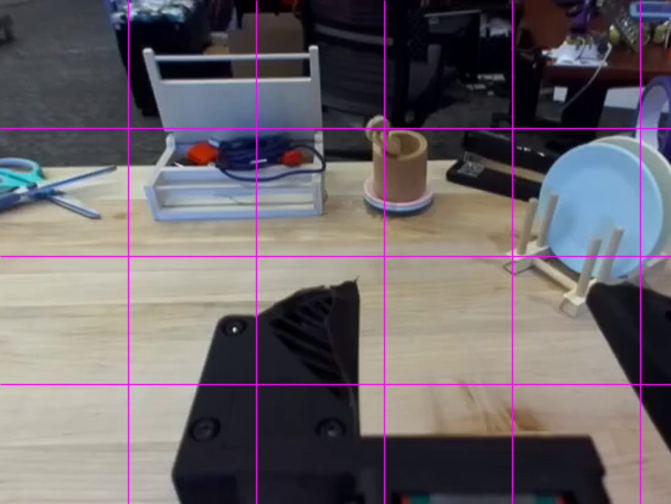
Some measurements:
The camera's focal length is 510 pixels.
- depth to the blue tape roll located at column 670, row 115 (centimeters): 49.9
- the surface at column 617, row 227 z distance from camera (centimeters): 38.9
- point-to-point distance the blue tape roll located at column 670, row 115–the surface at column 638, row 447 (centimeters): 35.0
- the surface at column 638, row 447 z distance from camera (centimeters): 31.8
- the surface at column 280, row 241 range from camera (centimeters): 52.3
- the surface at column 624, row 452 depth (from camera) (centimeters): 31.5
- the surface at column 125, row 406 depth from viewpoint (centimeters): 36.5
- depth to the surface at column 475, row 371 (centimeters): 37.4
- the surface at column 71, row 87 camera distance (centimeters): 371.6
